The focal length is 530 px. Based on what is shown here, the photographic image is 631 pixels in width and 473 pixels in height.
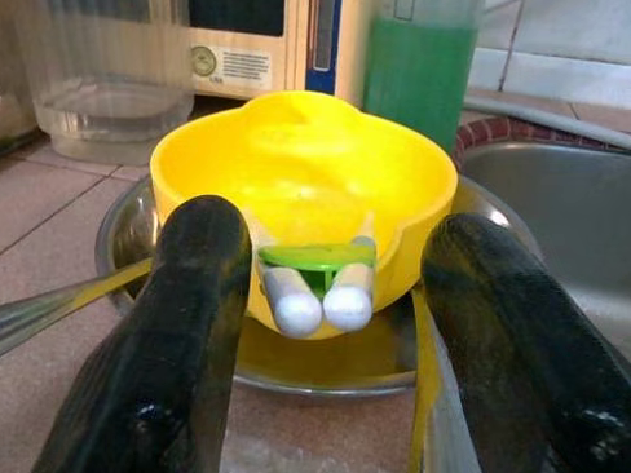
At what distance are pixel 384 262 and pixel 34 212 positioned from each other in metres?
0.192

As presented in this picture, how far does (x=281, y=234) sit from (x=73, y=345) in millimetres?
89

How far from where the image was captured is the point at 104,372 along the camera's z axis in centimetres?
6.0

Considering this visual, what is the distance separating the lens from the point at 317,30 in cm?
29.4

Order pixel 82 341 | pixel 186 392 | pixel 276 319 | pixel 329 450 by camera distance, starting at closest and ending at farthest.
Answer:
pixel 186 392 < pixel 276 319 < pixel 329 450 < pixel 82 341

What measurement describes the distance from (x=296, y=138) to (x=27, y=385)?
0.144 m

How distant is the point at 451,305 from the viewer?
93 millimetres

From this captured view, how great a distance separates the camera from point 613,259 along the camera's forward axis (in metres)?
0.429

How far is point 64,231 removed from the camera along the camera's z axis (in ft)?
0.787

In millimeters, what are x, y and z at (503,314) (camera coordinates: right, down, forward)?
(26, 11, 72)

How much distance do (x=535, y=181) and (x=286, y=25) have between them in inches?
9.12

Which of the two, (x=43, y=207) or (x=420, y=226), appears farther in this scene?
(x=43, y=207)

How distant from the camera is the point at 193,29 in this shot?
1.021 feet

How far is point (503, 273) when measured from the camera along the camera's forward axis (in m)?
0.079

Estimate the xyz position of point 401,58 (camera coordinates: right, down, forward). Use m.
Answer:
(0.048, -0.101, 0.288)

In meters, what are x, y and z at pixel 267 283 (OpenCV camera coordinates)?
(-0.010, 0.009, 0.100)

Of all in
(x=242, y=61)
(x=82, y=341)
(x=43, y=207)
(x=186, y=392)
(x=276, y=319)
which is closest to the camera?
(x=186, y=392)

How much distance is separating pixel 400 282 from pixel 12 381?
130mm

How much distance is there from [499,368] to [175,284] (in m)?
0.047

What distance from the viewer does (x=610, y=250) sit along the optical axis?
426mm

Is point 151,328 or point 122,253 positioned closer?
point 151,328

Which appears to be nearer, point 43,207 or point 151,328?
point 151,328

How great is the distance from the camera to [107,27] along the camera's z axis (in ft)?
0.886
